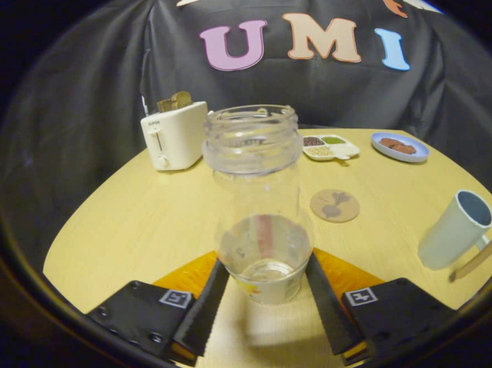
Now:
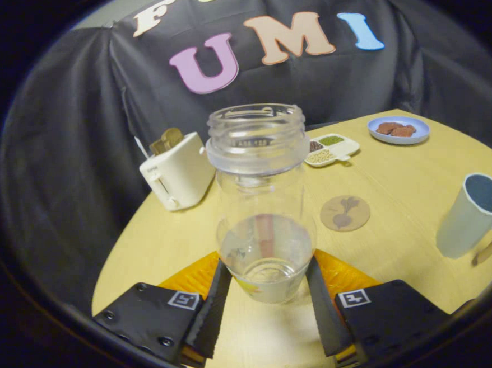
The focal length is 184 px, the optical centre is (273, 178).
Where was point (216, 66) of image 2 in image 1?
[242, 48]
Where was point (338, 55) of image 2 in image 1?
[362, 66]
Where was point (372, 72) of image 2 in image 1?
[389, 90]
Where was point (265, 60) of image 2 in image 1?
[291, 53]
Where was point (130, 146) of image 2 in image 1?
[135, 104]
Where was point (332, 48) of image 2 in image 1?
[358, 59]
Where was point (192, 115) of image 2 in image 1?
[204, 88]
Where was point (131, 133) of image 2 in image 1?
[140, 92]
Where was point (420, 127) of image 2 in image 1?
[421, 149]
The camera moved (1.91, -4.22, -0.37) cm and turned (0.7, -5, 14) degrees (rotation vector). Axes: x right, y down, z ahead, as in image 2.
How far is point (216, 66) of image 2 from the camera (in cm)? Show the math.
In image 1: (242, 48)
Lens distortion: too large to triangulate
Depth by eye ≈ 59.9 cm
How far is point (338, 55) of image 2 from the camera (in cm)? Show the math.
In image 1: (362, 66)
Lens distortion: too large to triangulate
Depth by eye ≈ 57.7 cm
